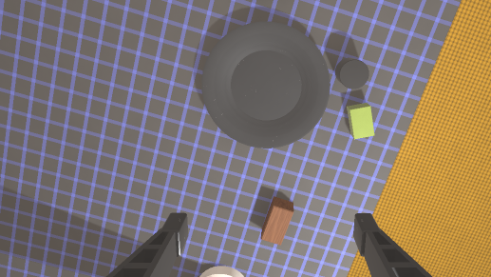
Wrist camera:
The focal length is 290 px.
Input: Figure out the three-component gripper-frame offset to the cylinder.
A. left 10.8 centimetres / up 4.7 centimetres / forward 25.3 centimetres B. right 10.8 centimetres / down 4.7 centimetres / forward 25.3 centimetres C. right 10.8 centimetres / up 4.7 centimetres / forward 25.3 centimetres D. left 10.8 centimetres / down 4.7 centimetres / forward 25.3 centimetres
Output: C
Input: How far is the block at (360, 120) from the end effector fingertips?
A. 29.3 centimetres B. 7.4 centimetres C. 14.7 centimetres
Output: A
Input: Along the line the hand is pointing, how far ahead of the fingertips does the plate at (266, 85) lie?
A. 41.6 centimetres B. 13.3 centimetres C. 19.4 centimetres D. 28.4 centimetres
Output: D
